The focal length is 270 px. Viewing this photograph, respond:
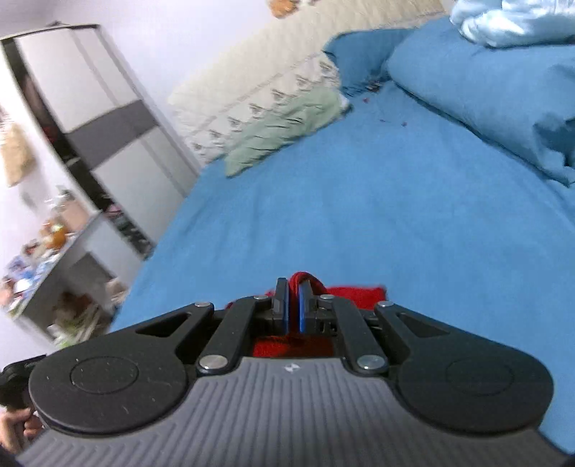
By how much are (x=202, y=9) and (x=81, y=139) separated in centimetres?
103.2

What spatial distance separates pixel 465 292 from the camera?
11.00 inches

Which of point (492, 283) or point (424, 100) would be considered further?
point (424, 100)

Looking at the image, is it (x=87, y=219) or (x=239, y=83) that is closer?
(x=87, y=219)

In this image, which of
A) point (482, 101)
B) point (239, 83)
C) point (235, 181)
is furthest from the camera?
point (239, 83)

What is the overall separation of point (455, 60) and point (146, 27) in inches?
72.23

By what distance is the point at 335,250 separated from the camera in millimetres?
480

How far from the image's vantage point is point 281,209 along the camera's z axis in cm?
71.2

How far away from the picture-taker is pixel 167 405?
0.132ft

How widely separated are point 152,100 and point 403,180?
178.6cm

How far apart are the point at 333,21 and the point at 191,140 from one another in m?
1.13

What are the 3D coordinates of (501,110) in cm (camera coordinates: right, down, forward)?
(37.5, -20.5, 33.2)

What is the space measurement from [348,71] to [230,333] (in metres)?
1.30

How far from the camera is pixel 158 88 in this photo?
4.935 feet

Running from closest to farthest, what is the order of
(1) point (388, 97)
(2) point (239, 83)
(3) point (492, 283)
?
(3) point (492, 283)
(1) point (388, 97)
(2) point (239, 83)

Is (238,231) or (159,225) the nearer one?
(238,231)

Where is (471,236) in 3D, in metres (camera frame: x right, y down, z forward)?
(0.265, 0.016, 0.329)

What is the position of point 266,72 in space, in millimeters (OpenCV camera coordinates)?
(-135, -829, 1271)

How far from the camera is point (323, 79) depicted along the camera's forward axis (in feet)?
4.04

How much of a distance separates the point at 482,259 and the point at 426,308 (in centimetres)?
10.4

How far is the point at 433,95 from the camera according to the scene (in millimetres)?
577

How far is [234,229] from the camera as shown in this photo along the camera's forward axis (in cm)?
77.6

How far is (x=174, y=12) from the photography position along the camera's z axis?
116.4cm
